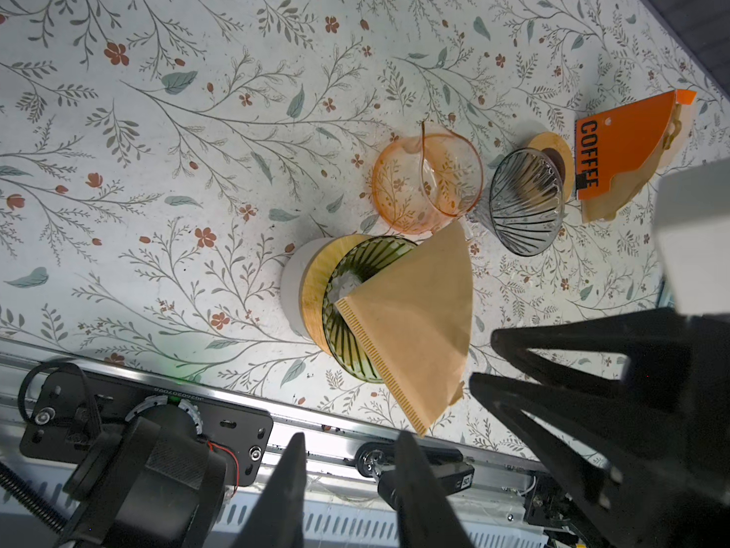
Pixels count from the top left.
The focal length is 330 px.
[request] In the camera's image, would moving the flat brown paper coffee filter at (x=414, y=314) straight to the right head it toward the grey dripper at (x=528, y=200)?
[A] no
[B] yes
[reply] [B]
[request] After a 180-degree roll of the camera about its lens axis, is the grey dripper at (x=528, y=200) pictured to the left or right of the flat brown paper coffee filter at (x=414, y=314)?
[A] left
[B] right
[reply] [A]
